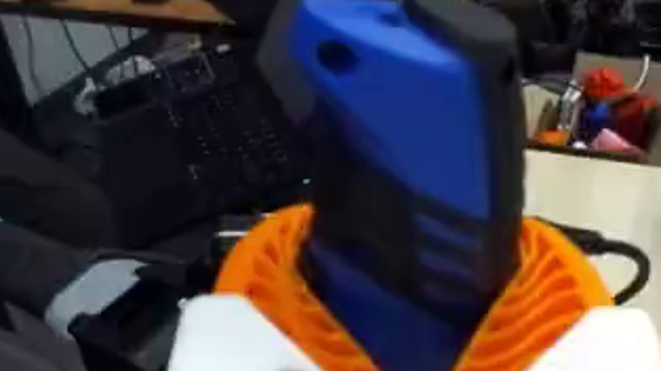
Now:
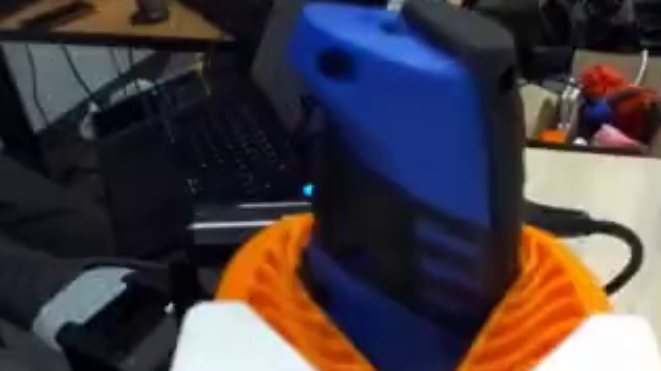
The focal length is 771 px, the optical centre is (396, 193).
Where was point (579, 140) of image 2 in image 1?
[579, 143]
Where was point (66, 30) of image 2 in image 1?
[67, 6]
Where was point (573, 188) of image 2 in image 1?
[572, 193]
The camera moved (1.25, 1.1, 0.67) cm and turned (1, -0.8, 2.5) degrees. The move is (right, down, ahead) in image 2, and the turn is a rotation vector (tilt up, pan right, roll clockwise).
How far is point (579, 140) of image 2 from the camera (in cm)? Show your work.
Match in image 1: (579, 143)
Lens distortion: small
With the camera's turn undone = (579, 143) rotated by (-1, 0.8, -2.5) degrees = (588, 148)
Shift in x = 588 - 579 = 9 px, too small to triangulate
Estimated depth ≈ 107.1 cm
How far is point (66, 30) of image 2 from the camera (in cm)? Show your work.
Match in image 1: (67, 6)
Lens distortion: small
With the camera's turn undone = (67, 6) rotated by (-1, 0.8, -2.5) degrees = (73, 35)
Shift in x = 73 - 66 = 7 px, too small to triangulate
Estimated depth ≈ 159.1 cm
